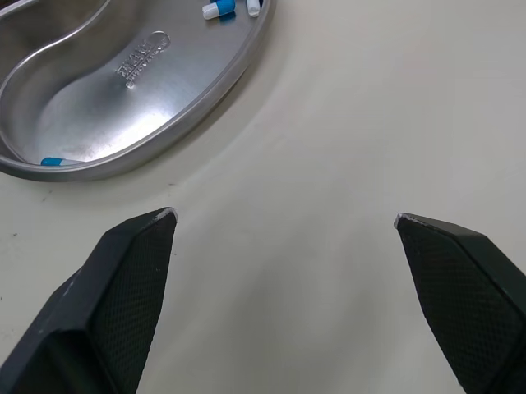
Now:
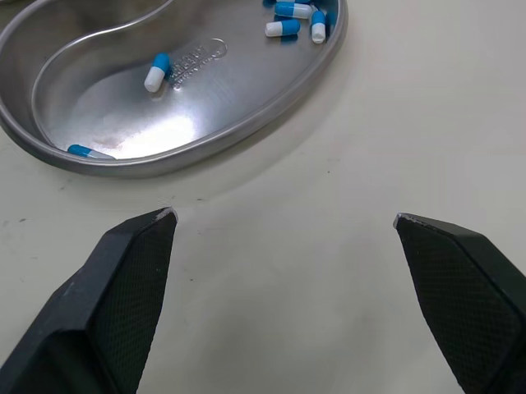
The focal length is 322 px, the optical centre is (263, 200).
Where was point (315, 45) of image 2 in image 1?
[252, 19]
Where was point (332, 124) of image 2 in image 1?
[280, 92]
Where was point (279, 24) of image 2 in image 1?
[214, 5]
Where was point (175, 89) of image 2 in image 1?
[129, 88]
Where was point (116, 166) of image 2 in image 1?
[87, 168]
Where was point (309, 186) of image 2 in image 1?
[267, 153]
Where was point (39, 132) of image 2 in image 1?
[10, 152]
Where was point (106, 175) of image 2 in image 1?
[79, 178]
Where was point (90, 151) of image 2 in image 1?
[62, 160]
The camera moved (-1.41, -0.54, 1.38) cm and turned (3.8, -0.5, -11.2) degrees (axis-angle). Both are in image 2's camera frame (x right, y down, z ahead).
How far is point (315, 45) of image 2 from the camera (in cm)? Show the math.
In image 1: (252, 19)
Lens distortion: small
With the camera's turn undone = (252, 19) rotated by (-3.8, 0.5, 11.2) degrees = (287, 47)
Disparity in x = 287 - 315 = -28 px
Pixels from centre = 287 - 263 = 24 px
Depth = (focal length * move right - pixels from centre * move ahead) / disparity = (322 * (-1.41) - 24 * 1.38) / (-28) = (-454.02 - 33.12) / (-28) = -487.14 / (-28) = 17.4 cm
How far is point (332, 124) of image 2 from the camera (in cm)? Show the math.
In image 1: (280, 92)
Lens distortion: small
With the camera's turn undone = (280, 92) rotated by (-3.8, 0.5, 11.2) degrees = (301, 121)
Disparity in x = 301 - 332 = -31 px
Pixels from centre = 301 - 263 = 38 px
Depth = (focal length * move right - pixels from centre * move ahead) / disparity = (322 * (-1.41) - 38 * 1.38) / (-31) = (-454.02 - 52.44) / (-31) = -506.46 / (-31) = 16.3 cm
